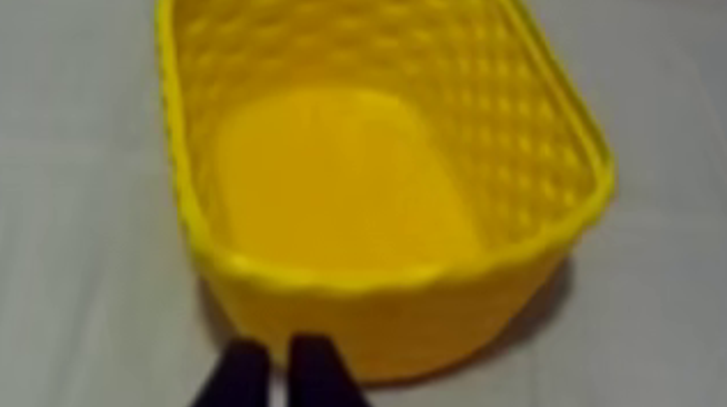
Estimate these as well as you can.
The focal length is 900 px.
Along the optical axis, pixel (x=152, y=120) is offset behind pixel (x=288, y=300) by 17.1 centimetres.
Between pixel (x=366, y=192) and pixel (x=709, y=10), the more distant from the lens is pixel (x=709, y=10).
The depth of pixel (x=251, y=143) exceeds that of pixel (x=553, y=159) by 7.8 centimetres.
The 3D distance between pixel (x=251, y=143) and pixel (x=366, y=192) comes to 6.7 centimetres.
